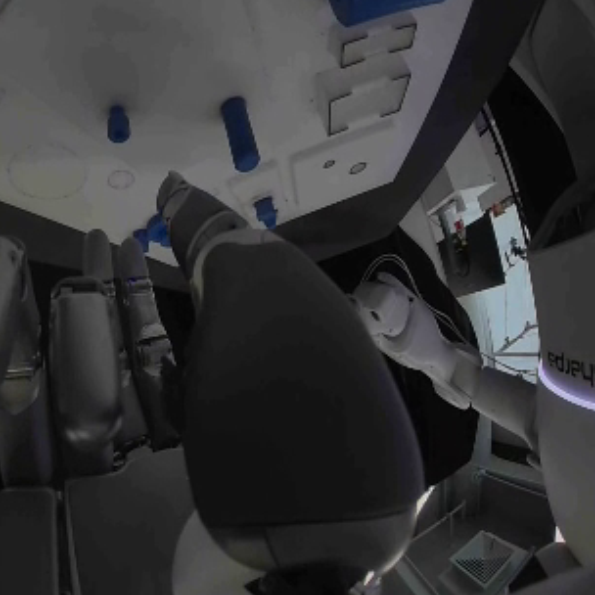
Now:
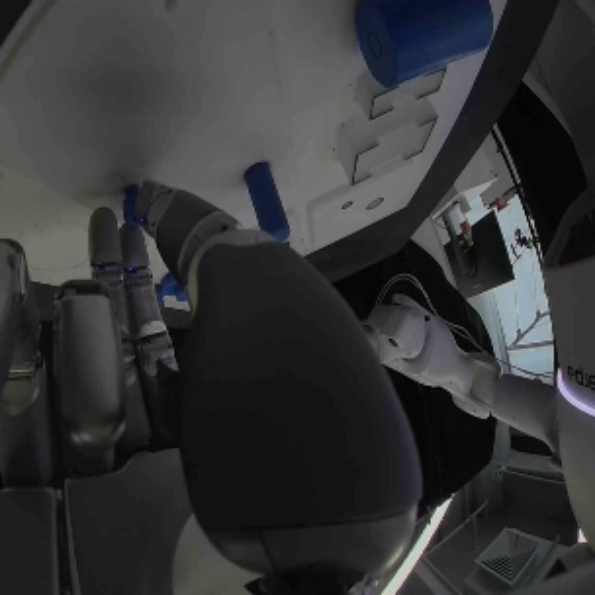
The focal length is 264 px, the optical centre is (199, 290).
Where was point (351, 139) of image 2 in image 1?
[325, 88]
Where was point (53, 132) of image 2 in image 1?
[52, 47]
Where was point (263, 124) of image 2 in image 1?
[236, 59]
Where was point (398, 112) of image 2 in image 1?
[370, 64]
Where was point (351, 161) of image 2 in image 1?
[326, 110]
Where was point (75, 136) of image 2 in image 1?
[70, 53]
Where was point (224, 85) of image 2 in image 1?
[198, 18]
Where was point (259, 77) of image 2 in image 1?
[230, 13]
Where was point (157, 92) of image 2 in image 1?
[140, 20]
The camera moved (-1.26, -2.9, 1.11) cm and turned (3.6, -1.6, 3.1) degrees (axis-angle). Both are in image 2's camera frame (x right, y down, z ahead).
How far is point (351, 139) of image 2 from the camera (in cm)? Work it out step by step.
Same point in image 1: (325, 88)
Lens distortion: too large to triangulate
Estimated depth ≈ 14.1 cm
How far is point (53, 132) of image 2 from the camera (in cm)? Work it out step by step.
Same point in image 1: (52, 47)
Lens distortion: too large to triangulate
Estimated depth ≈ 8.1 cm
